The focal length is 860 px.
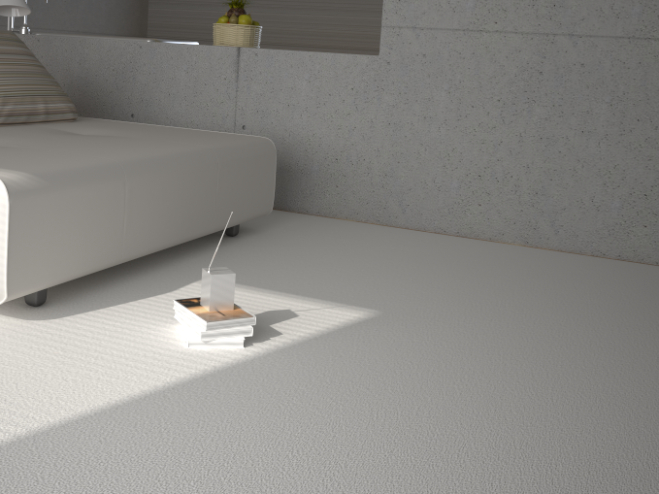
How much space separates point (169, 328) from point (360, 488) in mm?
1192

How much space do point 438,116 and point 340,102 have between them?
0.61 meters

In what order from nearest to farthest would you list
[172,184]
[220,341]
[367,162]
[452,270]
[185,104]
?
[220,341] < [172,184] < [452,270] < [367,162] < [185,104]

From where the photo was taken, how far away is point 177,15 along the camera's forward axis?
10.0 m

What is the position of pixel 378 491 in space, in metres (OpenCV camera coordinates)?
(0.11, 0.55, 2.06)

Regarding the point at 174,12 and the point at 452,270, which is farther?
the point at 174,12

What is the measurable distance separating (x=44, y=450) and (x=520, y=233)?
3.39 m

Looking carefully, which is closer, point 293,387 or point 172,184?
point 293,387

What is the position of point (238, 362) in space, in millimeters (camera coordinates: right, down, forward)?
(-292, 364, 2781)

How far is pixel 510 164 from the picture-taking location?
4.88 metres

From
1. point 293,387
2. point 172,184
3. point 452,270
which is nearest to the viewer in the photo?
point 293,387

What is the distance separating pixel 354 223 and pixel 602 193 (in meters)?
1.41

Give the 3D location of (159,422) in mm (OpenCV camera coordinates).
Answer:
(-448, 459, 2305)

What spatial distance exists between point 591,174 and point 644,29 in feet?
2.66

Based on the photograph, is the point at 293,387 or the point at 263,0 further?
the point at 263,0

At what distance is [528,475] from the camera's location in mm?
2213

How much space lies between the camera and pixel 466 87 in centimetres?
489

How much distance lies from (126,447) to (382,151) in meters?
3.28

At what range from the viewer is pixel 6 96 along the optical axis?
14.2 ft

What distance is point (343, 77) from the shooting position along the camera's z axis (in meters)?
5.15

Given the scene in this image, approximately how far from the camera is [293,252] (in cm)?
433

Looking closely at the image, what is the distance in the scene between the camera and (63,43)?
5846 mm

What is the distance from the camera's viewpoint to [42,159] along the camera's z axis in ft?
10.6
